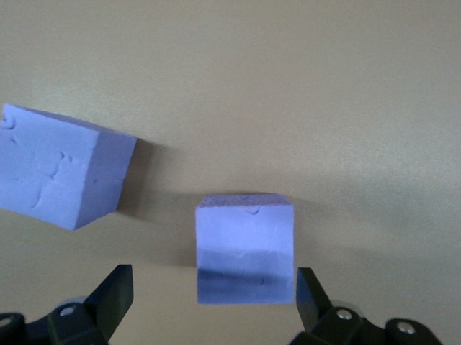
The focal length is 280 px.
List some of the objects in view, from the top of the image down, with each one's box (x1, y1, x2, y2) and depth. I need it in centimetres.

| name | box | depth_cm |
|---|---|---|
| blue foam block | [0, 104, 136, 230] | 16.1 |
| blue foam block | [196, 194, 294, 304] | 16.2 |

